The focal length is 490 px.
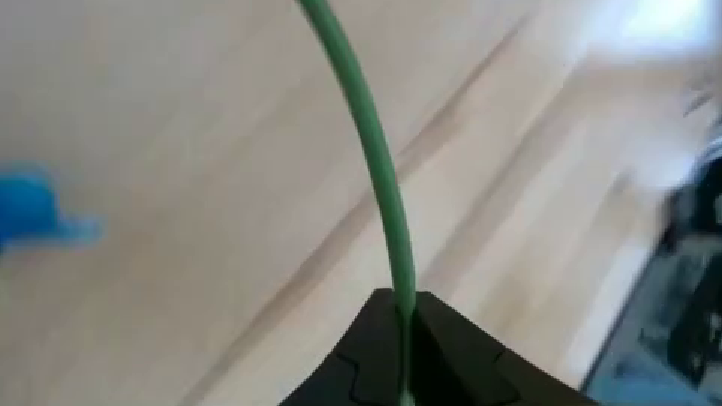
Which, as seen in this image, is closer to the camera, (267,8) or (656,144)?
(267,8)

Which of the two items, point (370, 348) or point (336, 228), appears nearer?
point (370, 348)

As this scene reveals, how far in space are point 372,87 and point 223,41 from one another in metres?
0.057

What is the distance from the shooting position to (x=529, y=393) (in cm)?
6.1

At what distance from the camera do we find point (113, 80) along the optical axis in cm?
12.1

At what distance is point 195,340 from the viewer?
143mm

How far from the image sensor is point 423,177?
198mm

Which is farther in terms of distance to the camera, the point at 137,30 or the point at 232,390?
the point at 232,390

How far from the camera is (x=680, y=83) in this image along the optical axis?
1.179 ft

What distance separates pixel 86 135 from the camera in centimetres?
11.8

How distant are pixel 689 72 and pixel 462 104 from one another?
0.866 feet

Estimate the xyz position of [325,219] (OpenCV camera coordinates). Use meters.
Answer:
(-0.012, 0.006, 0.169)

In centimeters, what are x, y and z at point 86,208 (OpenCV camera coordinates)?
(-6.9, 0.2, 12.0)

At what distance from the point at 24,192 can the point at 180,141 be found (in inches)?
1.55

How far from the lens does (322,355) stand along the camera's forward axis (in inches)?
6.92

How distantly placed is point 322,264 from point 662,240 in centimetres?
32.3

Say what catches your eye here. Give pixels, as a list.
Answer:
- single green stem (400, 282)

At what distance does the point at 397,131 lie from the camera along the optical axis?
0.185 meters
